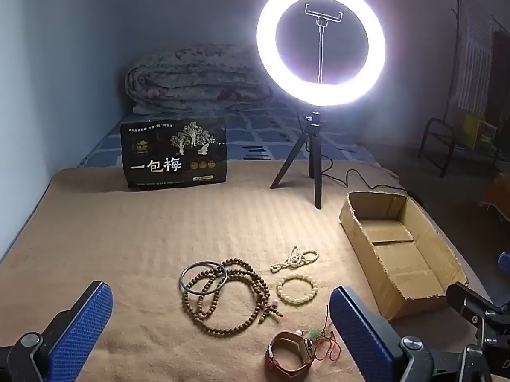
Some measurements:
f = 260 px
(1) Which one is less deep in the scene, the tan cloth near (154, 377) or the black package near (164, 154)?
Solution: The tan cloth.
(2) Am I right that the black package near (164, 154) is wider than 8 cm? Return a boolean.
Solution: True
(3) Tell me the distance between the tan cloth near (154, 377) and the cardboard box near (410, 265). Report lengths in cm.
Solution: Roughly 45.8 cm.
